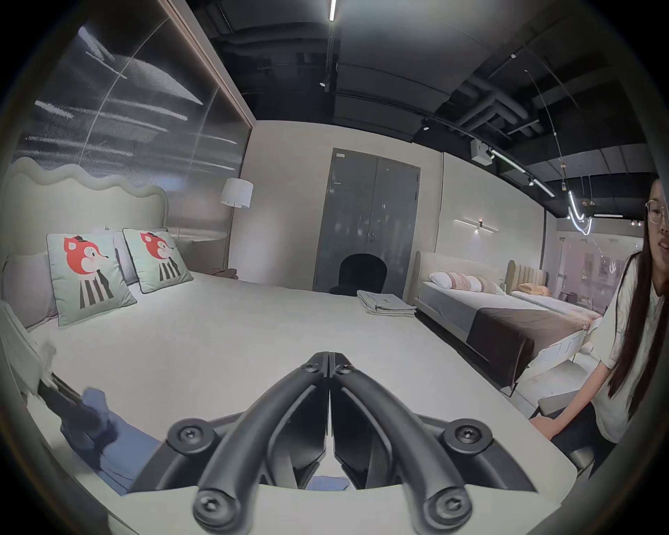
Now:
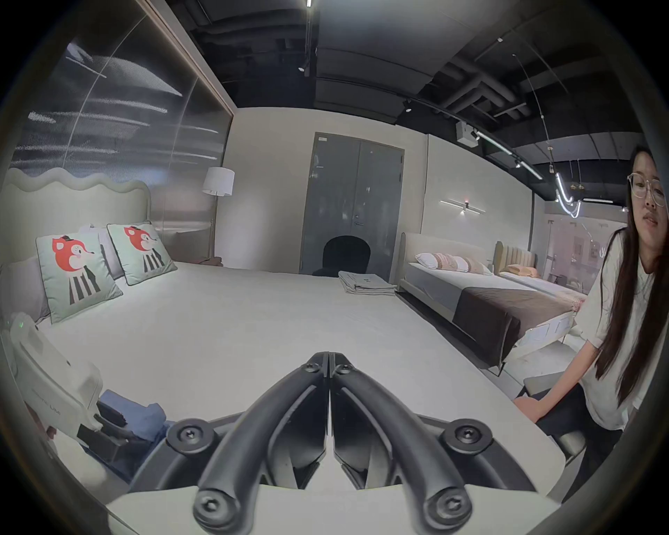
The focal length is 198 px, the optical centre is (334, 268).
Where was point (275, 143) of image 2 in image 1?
[293, 157]
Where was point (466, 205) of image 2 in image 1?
[480, 224]
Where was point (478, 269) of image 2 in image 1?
[491, 288]
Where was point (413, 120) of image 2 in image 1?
[429, 138]
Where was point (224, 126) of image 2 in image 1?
[243, 137]
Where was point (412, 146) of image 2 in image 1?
[427, 164]
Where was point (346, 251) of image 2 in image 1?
[361, 268]
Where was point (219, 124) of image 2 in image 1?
[238, 135]
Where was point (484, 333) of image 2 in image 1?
[498, 354]
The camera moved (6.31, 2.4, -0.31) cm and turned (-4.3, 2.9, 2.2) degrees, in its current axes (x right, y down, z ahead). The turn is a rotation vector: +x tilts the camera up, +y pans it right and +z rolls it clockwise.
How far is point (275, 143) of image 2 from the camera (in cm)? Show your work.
Match in image 1: (293, 157)
Lens distortion: too large to triangulate
Estimated depth ~ 251.5 cm
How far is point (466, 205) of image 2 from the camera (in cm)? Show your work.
Match in image 1: (480, 224)
Lens distortion: too large to triangulate
Estimated depth ~ 301.7 cm
